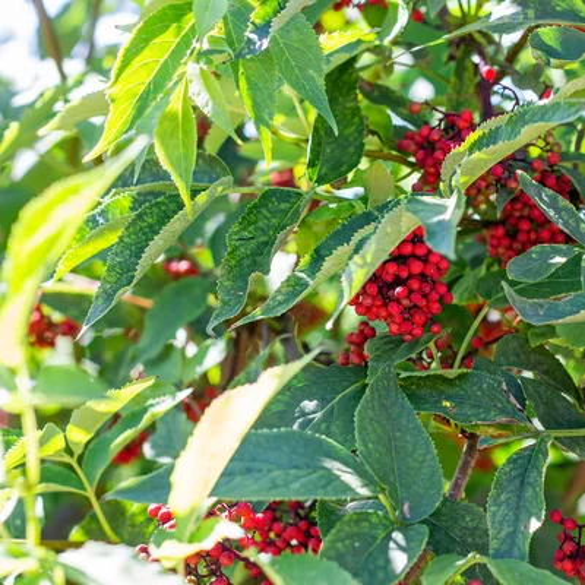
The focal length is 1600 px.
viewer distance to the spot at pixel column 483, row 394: 0.735 m
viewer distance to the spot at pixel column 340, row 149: 0.773 m
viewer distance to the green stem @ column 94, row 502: 0.705 m
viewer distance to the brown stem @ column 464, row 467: 0.787 m
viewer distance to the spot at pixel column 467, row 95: 0.910 m
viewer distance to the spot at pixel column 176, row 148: 0.692 m
